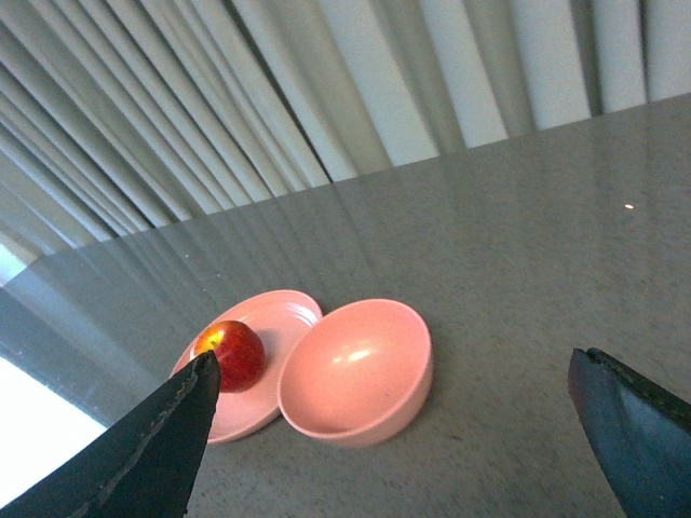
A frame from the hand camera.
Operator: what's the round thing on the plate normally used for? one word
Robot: eating
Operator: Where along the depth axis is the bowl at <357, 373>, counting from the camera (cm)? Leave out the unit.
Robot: 39.8
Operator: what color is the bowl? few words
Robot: light pink
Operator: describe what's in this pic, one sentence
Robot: A gripper's two dark fingers frame a dark speckled surface holding a bowl and a plate with a round fruit on it, with a pale pleated curtain behind.
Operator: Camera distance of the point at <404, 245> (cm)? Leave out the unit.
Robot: 55.3
